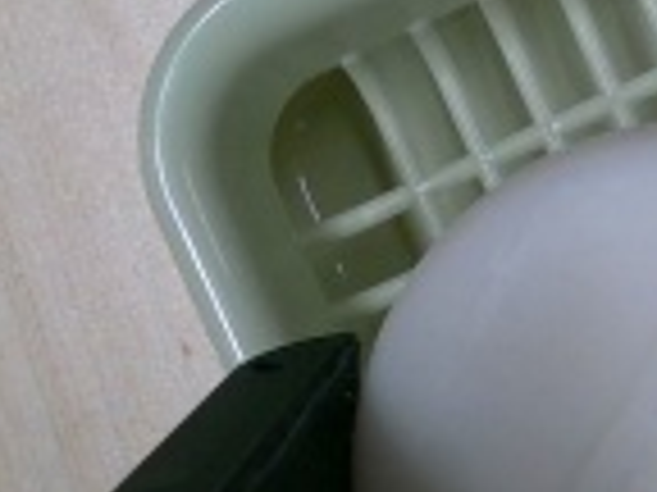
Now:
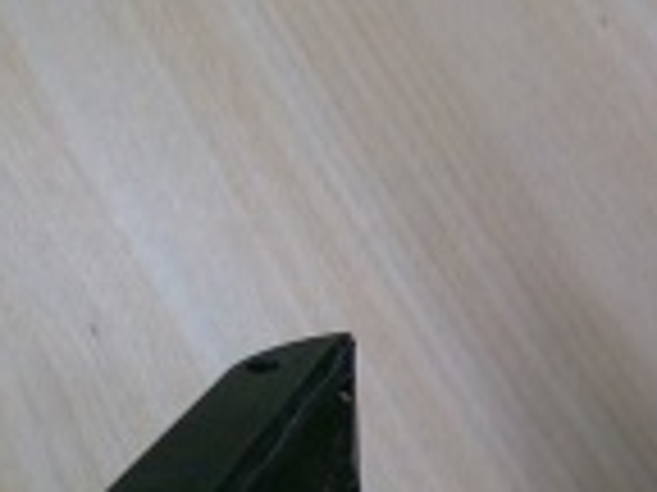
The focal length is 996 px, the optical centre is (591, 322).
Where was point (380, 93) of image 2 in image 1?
out of view
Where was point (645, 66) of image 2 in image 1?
out of view
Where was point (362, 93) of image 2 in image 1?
out of view
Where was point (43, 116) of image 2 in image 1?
out of view
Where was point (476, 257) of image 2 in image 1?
out of view
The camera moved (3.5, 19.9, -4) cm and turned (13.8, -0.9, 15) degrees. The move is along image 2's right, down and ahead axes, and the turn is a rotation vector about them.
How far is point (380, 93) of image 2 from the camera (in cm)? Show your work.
In image 1: out of view, so can't triangulate
Depth ≈ 15.9 cm
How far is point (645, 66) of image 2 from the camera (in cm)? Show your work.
In image 1: out of view, so can't triangulate
Depth ≈ 15.8 cm
